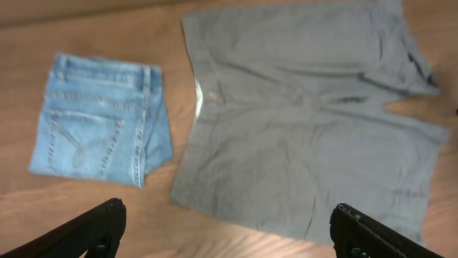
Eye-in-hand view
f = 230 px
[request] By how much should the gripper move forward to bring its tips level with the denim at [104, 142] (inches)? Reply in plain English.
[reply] Ignoring sideways offset, the denim at [104, 142] is ahead of the fingertips along the tool axis by 12.7 in.
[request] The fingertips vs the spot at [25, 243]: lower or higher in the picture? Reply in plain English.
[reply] The fingertips are higher in the picture.
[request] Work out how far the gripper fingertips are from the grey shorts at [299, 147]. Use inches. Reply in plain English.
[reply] The grey shorts at [299, 147] is located 16.7 in from the end effector's fingertips.
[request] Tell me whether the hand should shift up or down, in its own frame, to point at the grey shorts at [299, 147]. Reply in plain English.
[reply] In the gripper frame, the vertical direction toward the grey shorts at [299, 147] is down.
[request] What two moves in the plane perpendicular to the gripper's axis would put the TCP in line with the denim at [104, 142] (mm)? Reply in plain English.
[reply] In the tool frame, pointing the fingers straight at the denim at [104, 142] calls for a shift of 245 mm left and 149 mm down.
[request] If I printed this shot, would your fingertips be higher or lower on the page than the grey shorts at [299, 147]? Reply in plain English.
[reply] In the shot, the fingertips appear lower than the grey shorts at [299, 147].
